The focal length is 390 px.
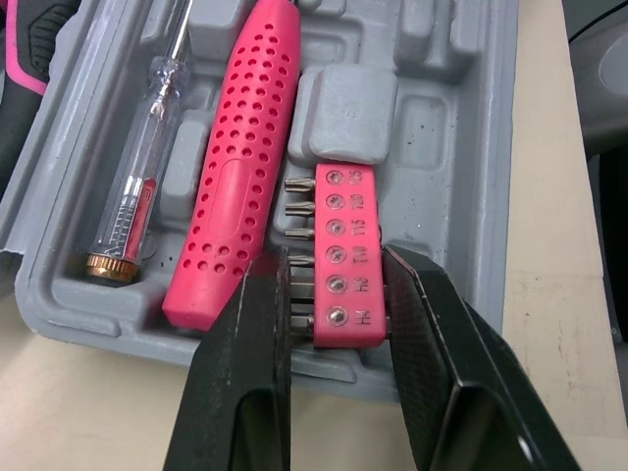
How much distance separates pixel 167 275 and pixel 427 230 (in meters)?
0.077

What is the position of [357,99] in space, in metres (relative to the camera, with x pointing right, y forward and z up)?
(0.012, 0.108, 0.038)

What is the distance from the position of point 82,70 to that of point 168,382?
3.75 inches

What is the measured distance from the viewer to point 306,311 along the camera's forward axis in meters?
0.099

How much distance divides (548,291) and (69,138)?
145mm

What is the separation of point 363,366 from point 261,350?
3.8 centimetres

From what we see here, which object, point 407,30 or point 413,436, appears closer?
point 413,436

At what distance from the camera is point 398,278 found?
8.7 cm

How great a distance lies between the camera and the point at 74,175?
0.099 m

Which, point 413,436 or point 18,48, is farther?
point 18,48

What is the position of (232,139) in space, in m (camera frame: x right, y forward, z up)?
(-0.023, 0.106, 0.026)

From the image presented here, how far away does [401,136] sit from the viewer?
0.120m

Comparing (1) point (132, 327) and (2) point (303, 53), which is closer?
(1) point (132, 327)

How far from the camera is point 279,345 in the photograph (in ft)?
0.209

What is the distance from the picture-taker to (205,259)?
99mm

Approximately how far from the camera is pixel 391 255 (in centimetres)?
9.3

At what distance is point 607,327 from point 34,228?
16.2cm

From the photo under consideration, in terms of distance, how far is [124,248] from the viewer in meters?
0.104

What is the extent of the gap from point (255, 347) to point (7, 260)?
0.281 feet

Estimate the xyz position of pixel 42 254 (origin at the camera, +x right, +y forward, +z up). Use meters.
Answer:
(-0.067, 0.094, -0.005)

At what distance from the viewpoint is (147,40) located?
116 mm
